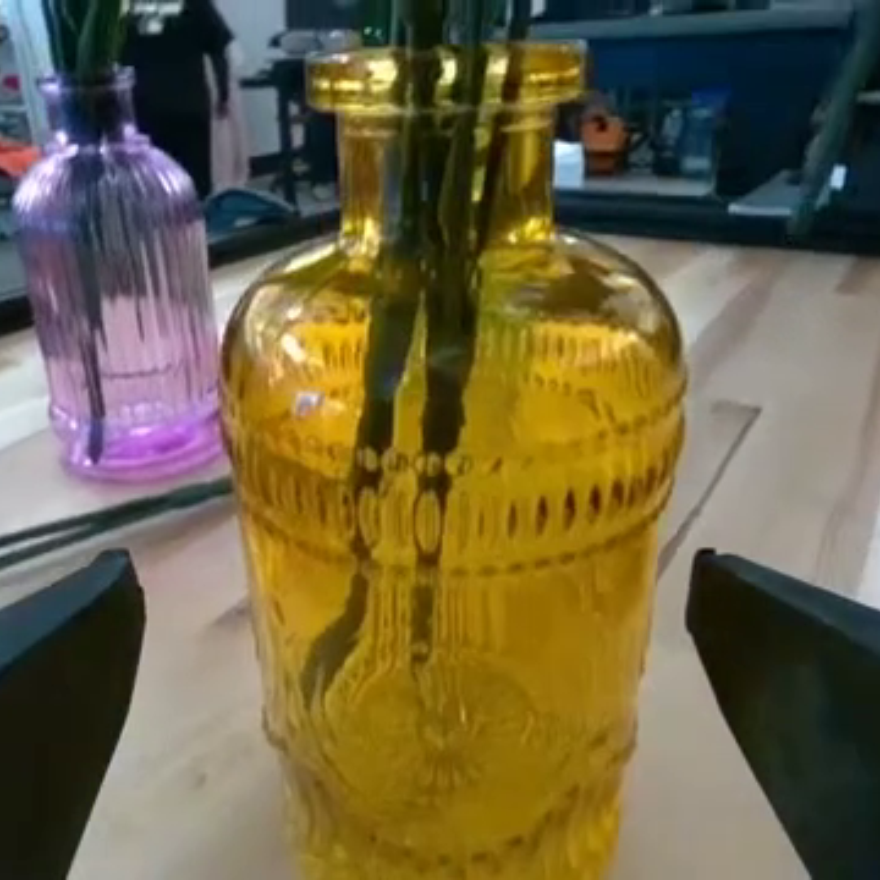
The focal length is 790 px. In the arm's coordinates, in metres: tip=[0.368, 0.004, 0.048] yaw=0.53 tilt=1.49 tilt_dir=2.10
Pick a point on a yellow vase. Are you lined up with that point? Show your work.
Yellow vase: at (455, 441)
Spot straight below the gripper: (424, 585)
Gap right in the picture ≈ 0.002 m
Gap up in the picture ≈ -0.008 m (measured parallel to the ground, though from here the point appears above the landing spot)
Picture right, in the arm's axes = (cos(yaw), sin(yaw)) = (cos(0.53), sin(0.53)) = (0.863, 0.506)
Picture up, in the arm's axes = (-sin(yaw), cos(yaw)) = (-0.506, 0.863)
Move = gap right × picture right + gap up × picture up = 0.002 × (0.863, 0.506) + (-0.008) × (-0.506, 0.863) = (0.006, -0.006) m
Goal = tip + move = (0.368, 0.004) + (0.006, -0.006) = (0.374, -0.002) m
Distance to move = √(0.006² + (-0.006)²) = 0.008 m
Lined up (within 0.02 m)? 0.008 < 0.02, so yes
